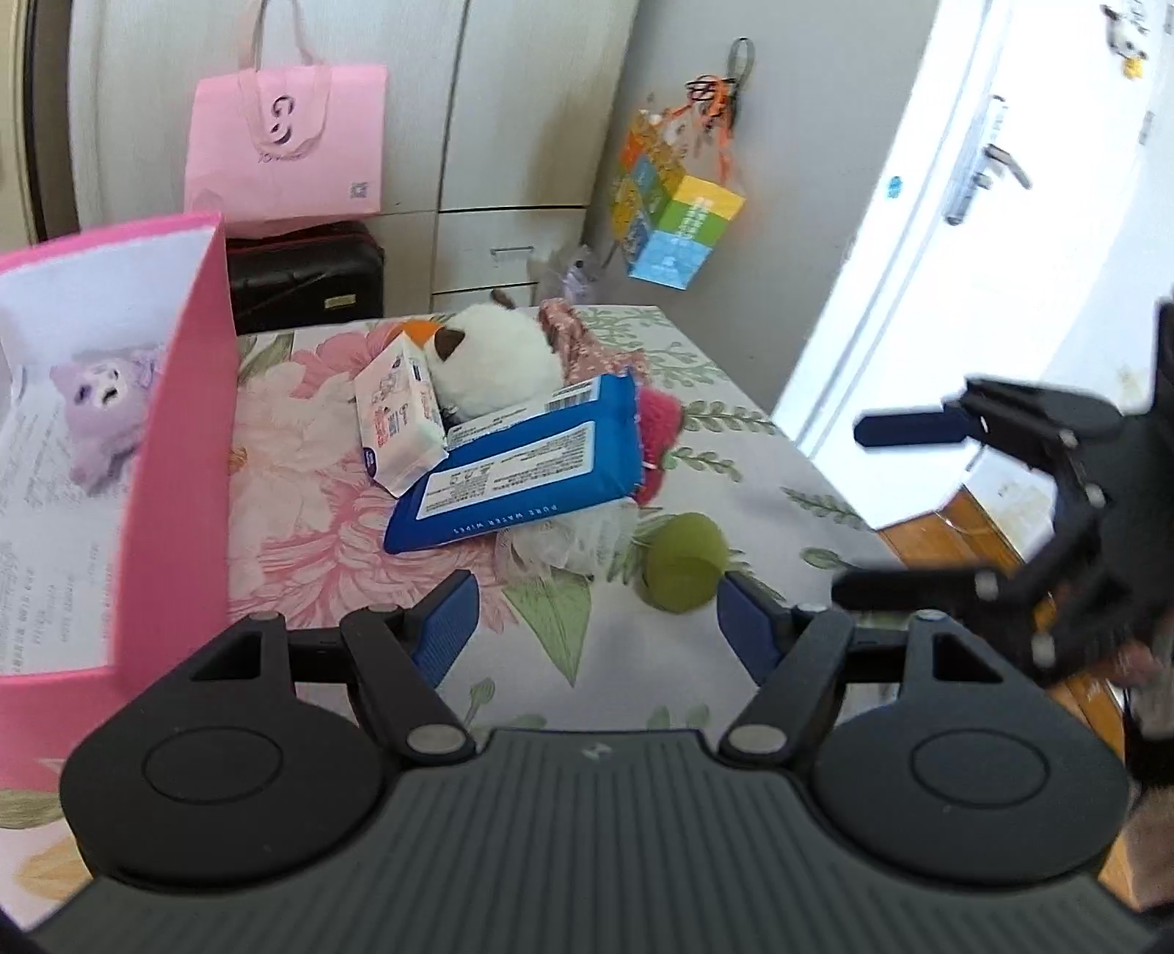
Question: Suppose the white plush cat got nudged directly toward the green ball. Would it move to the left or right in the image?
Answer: Right

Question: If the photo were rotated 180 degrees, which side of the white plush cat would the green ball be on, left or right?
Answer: Left

